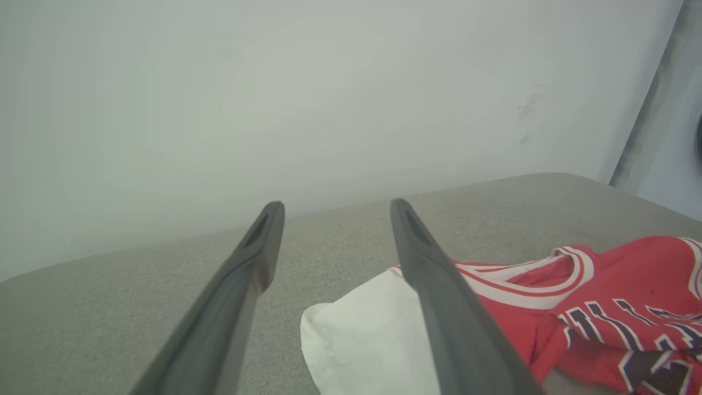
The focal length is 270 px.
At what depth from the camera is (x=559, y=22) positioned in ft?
2.091

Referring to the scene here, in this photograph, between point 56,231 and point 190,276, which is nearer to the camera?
point 190,276

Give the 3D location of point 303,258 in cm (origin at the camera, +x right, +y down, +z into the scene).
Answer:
(-5.7, 8.7, 33.4)

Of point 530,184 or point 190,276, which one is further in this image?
point 530,184

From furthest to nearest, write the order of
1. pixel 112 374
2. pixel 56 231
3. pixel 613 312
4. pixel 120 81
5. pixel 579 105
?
pixel 579 105 > pixel 56 231 > pixel 120 81 > pixel 112 374 > pixel 613 312

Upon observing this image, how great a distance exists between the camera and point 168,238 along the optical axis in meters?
0.552

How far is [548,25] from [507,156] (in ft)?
1.104

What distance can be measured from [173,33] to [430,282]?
0.546 m

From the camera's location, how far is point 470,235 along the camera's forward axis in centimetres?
36.4

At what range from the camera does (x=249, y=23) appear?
45.2cm

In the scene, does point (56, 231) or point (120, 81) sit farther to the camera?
point (56, 231)

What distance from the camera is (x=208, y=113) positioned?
1.596 feet

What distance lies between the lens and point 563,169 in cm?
86.3

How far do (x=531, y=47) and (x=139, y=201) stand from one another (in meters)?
0.945

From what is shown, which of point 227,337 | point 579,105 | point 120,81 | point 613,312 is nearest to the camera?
point 227,337

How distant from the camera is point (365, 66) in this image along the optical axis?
53.9 centimetres

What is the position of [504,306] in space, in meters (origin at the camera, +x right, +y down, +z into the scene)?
(0.135, 0.103, 0.228)

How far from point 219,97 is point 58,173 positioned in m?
0.314

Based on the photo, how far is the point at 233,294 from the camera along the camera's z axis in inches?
2.74

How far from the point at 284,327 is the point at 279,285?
5.6cm

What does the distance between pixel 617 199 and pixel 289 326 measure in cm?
59.6

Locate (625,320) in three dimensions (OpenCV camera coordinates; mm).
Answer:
(197, 94, 177)

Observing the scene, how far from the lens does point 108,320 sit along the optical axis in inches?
10.21
